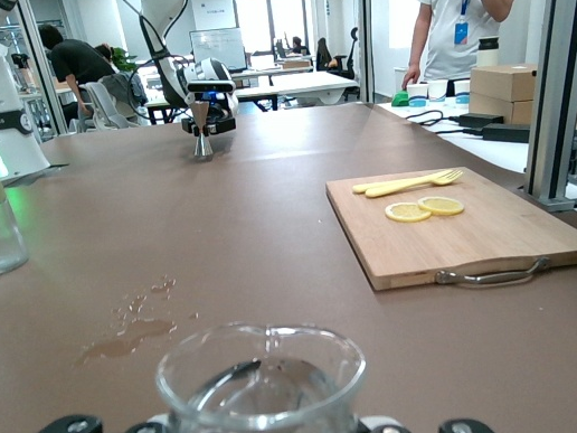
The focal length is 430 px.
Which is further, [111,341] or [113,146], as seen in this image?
[113,146]

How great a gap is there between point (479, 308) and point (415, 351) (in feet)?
0.279

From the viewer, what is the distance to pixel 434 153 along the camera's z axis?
879mm

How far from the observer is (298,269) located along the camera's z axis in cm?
47.7

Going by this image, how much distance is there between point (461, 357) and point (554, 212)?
13.38 inches

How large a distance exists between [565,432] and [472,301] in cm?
14.7

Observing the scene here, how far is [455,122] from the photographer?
1182mm

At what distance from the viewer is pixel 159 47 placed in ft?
3.222

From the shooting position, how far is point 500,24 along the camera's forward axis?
6.321ft

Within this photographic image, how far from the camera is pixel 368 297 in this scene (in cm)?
40.7

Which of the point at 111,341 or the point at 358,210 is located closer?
the point at 111,341

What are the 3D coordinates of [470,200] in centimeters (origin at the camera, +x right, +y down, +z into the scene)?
(24.3, -2.1, 56.6)

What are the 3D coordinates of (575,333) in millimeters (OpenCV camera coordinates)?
(226, 92, 322)

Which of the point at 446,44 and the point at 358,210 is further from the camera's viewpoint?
the point at 446,44

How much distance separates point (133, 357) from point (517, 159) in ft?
2.470

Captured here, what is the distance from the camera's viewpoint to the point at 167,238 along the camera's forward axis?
0.600 metres

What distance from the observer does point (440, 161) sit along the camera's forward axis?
0.821m

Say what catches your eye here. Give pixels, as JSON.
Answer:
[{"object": "clear glass cup", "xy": [261, 416]}]
